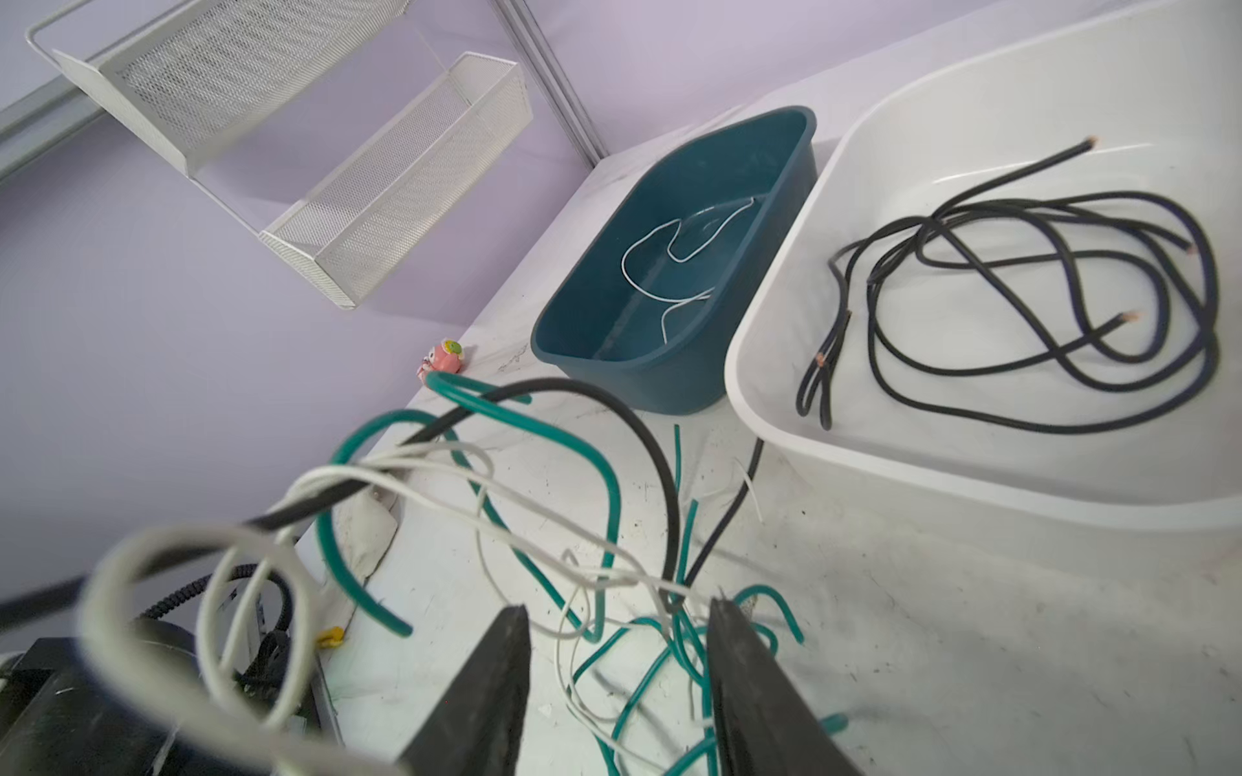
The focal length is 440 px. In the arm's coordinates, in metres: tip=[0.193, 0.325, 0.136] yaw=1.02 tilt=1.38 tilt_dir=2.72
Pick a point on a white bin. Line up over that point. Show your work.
White bin: pixel (1119, 87)
Where the gripper would land: (789, 746)
Error right in the picture ≈ 0.243 m
Error up in the picture ≈ 0.203 m
Picture right, in the arm's axes = (cos(yaw), sin(yaw)) = (cos(1.02), sin(1.02)) = (0.523, 0.852)
Picture up, in the arm's axes = (-sin(yaw), cos(yaw)) = (-0.852, 0.523)
Move = error right · picture right + error up · picture up = 0.243 · (0.523, 0.852) + 0.203 · (-0.852, 0.523) = (-0.046, 0.313) m
Goal = tip + move = (0.193, 0.325) + (-0.046, 0.313) = (0.147, 0.638) m
Length of the move = √((-0.046)² + 0.313²) = 0.316 m
Lined up before moving (within 0.02 m)? 0.316 ≥ 0.02, so no
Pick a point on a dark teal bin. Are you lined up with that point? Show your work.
Dark teal bin: pixel (597, 335)
Where the gripper would land: (789, 746)
Error right in the picture ≈ -0.073 m
Error up in the picture ≈ 0.270 m
Picture right, in the arm's axes = (cos(yaw), sin(yaw)) = (cos(1.02), sin(1.02)) = (0.523, 0.852)
Picture up, in the arm's axes = (-sin(yaw), cos(yaw)) = (-0.852, 0.523)
Move = error right · picture right + error up · picture up = -0.073 · (0.523, 0.852) + 0.270 · (-0.852, 0.523) = (-0.268, 0.079) m
Goal = tip + move = (0.193, 0.325) + (-0.268, 0.079) = (-0.075, 0.404) m
Length of the move = √((-0.268)² + 0.079²) = 0.279 m
Lined up (within 0.02 m)? 0.279 ≥ 0.02, so no
